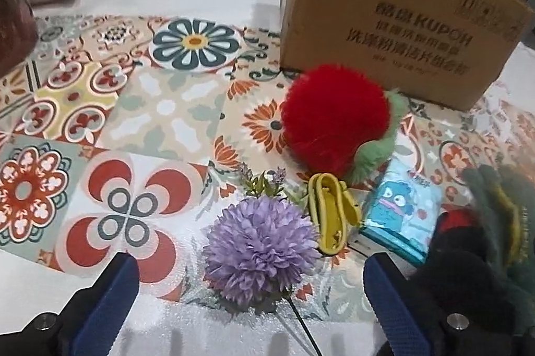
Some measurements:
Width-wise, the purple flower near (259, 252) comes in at 5.8 cm.
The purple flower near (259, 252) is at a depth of 14.5 cm.
